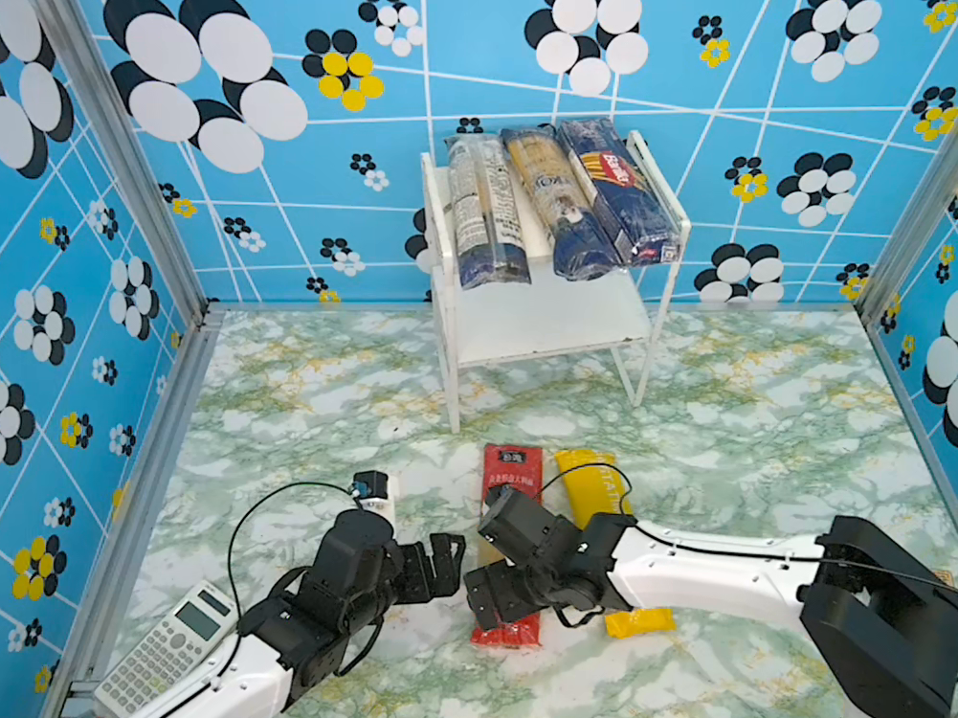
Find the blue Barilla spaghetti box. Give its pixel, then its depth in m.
(619, 183), 0.831 m
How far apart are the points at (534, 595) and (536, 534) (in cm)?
10.3
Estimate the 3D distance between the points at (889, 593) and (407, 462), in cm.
66.3
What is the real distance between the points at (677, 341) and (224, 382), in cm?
74.4
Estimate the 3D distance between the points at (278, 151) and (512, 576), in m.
0.696
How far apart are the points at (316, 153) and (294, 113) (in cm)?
7.3
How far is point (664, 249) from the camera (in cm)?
79.0
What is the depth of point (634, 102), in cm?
97.8
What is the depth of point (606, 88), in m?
0.974
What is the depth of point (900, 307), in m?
1.196
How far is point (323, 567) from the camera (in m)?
0.641
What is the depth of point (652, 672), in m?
0.846
